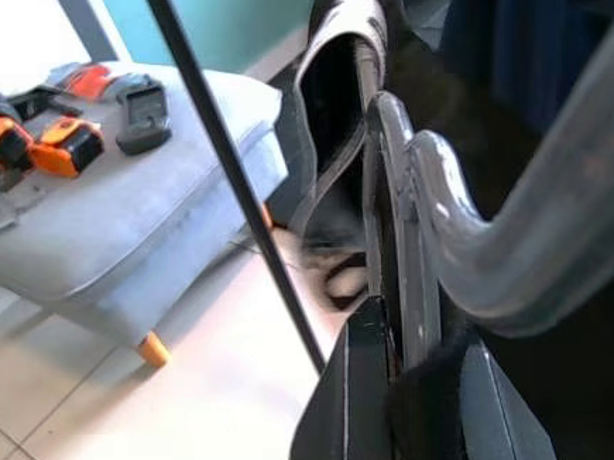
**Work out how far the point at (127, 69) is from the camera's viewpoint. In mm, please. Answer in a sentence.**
Measured from the camera, the point at (127, 69) is 1132mm away.

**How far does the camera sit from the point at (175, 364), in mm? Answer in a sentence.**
In this image, the depth of the point at (175, 364) is roughly 1048mm.

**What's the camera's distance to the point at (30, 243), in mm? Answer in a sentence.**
Measured from the camera, the point at (30, 243) is 826mm away.

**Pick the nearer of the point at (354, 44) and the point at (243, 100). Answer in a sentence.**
Measured from the camera, the closer of the point at (354, 44) and the point at (243, 100) is the point at (354, 44).

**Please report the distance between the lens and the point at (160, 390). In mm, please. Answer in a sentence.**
Seen from the camera, the point at (160, 390) lies at a depth of 1016mm.

